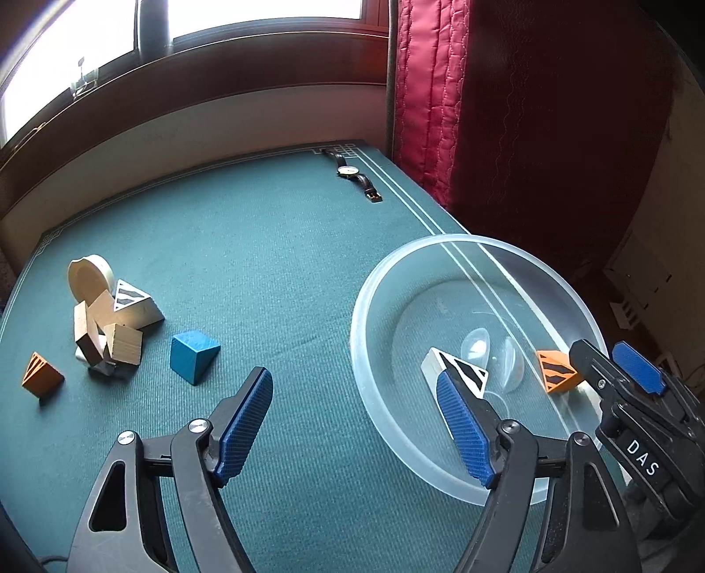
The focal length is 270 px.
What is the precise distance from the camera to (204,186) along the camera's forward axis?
35.2 centimetres

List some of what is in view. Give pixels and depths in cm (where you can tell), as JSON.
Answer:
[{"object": "clear bowl", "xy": [366, 287]}, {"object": "red curtain", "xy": [441, 110], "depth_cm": 28.2}, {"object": "green-covered desk", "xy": [273, 247], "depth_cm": 26.0}]

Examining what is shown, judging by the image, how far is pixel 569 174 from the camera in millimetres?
351

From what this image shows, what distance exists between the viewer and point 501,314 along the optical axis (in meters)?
0.22

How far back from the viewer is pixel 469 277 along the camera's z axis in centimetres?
24.8

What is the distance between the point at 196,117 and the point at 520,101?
512 millimetres

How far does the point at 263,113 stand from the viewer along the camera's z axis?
0.39 m

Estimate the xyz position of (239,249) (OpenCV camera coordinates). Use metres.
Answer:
(-0.114, -0.050, 0.257)

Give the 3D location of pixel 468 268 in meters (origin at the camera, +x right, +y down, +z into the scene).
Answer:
(0.118, -0.031, 0.257)

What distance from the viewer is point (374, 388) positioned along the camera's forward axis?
0.459ft

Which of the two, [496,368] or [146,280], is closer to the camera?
[496,368]

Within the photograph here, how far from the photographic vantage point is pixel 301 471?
13.8cm

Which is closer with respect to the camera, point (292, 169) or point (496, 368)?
point (496, 368)

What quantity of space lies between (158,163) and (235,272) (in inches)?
14.23

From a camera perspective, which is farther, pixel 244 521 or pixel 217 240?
pixel 217 240

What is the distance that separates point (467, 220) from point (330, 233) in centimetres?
21.9

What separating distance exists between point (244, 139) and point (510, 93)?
0.44 meters

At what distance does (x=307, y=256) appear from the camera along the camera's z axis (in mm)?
254
